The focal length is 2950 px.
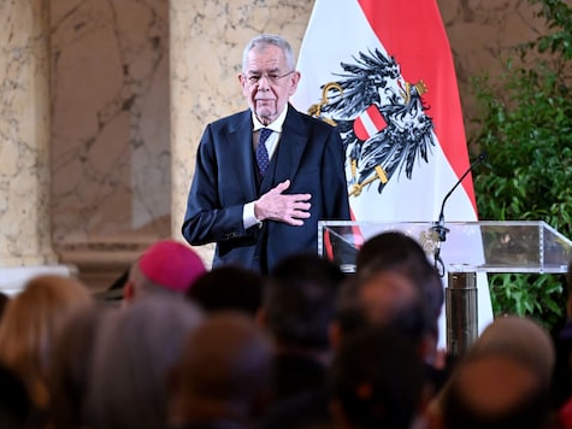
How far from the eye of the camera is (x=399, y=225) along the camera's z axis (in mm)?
11482

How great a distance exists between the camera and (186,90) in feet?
51.1

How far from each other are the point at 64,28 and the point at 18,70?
15.4ft

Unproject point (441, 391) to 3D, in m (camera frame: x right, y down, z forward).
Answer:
(0.40, 0.45, 7.51)

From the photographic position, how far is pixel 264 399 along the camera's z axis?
571 cm

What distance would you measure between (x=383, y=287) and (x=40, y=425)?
92cm

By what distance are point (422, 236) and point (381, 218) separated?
3246 mm

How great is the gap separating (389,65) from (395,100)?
0.59ft

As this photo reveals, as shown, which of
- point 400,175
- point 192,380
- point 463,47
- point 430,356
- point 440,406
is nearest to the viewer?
point 192,380

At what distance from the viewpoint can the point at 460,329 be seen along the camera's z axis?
11.5 metres

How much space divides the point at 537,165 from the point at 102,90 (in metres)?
4.57

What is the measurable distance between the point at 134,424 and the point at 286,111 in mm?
6867

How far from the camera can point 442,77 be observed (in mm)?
15146

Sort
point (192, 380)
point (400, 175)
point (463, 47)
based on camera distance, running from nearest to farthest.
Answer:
point (192, 380)
point (400, 175)
point (463, 47)

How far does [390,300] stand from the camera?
266 inches

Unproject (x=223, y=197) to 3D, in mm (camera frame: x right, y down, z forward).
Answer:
(-263, -73, 12421)

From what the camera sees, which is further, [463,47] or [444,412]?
[463,47]

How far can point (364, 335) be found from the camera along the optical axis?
5752 mm

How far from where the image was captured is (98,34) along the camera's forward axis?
2010cm

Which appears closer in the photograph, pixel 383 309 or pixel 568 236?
pixel 383 309

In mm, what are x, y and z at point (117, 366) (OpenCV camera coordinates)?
(-331, 299, 5800)

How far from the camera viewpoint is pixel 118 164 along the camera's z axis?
20.1 metres

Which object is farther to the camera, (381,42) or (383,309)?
(381,42)
